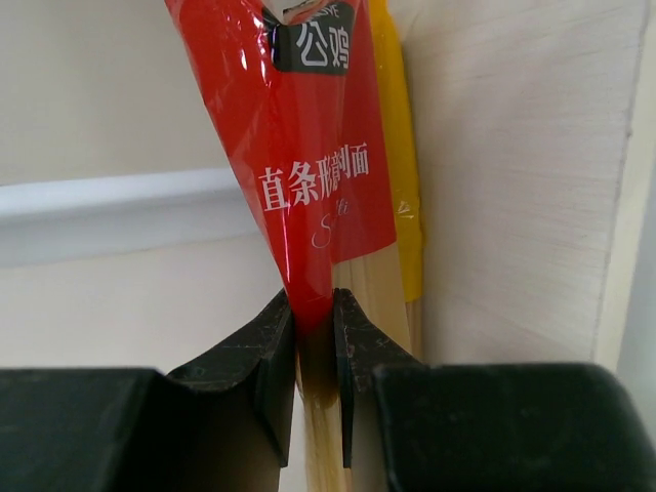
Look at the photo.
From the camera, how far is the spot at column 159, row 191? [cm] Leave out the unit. 66.7
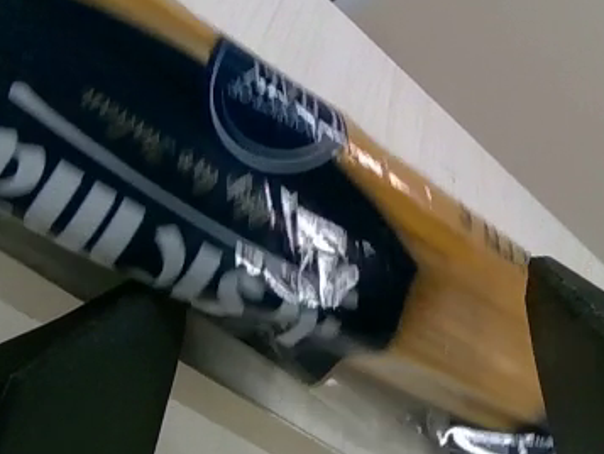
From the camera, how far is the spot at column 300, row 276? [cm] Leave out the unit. 12.1
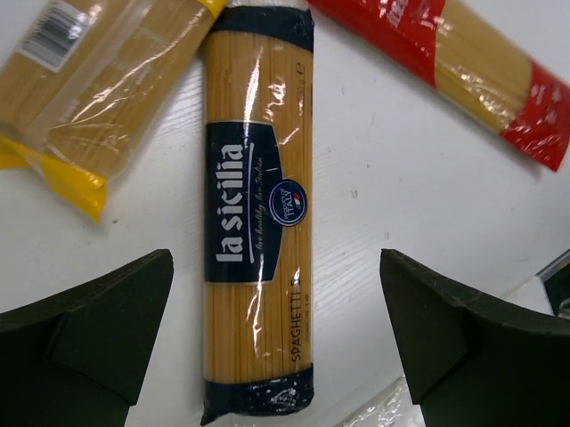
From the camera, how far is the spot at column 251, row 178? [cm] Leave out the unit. 22.3
